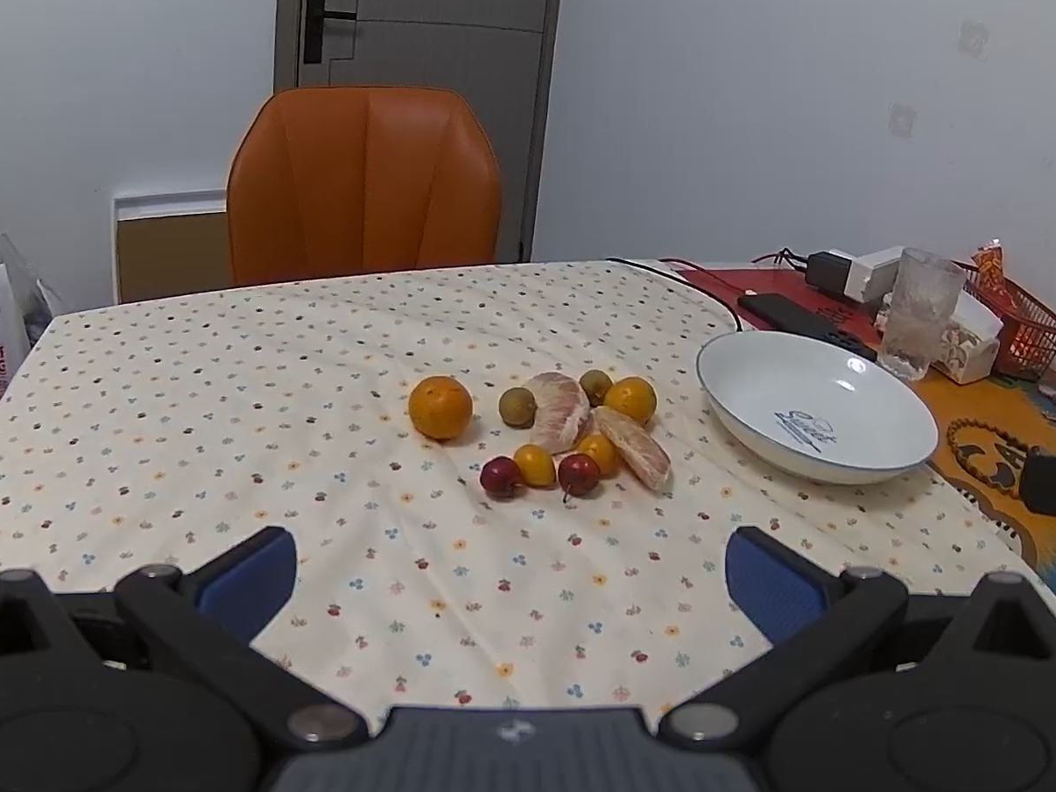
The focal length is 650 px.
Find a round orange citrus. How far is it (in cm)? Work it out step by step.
Location: (441, 406)
Edges: (417, 384), (463, 431)
Size in the image = √((463 - 417)² + (431 - 384)²) = 66 px
True size ≈ 4.4 cm
Distance = focal length × true size / size in the image = 650 × 4.4 / 66 = 43.3 cm
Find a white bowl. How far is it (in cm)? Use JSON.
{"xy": [826, 414], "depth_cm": 50.5}
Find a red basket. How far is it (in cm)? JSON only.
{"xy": [1035, 332], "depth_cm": 61.2}
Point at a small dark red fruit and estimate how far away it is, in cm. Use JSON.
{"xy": [500, 478], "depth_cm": 38.3}
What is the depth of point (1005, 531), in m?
0.390
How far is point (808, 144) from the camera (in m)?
1.107
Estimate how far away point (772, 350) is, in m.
0.547
